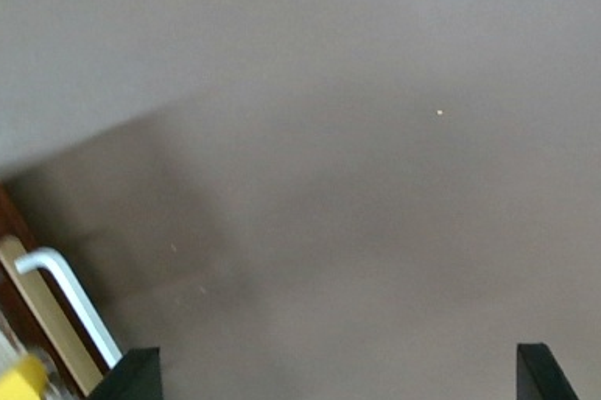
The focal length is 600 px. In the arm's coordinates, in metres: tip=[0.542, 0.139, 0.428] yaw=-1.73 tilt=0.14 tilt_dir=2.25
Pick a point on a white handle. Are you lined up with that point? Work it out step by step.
White handle: pixel (42, 259)
Going straight down, the gripper lands at: (405, 103)
Error right in the picture ~ -0.286 m
Error up in the picture ~ -0.102 m
Picture right, in the arm's axes = (cos(yaw), sin(yaw)) = (cos(-1.73), sin(-1.73)) = (-0.159, -0.987)
Picture up, in the arm's axes = (-sin(yaw), cos(yaw)) = (0.987, -0.159)
Move = error right * picture right + error up * picture up = -0.286 * (-0.159, -0.987) + (-0.102) * (0.987, -0.159) = (-0.055, 0.298) m
Target = tip + move = (0.542, 0.139) + (-0.055, 0.298) = (0.487, 0.437) m
Distance to move = sqrt((-0.055)**2 + 0.298**2) = 0.303 m
Lined up (within 0.02 m)? 0.303 >= 0.02, so no
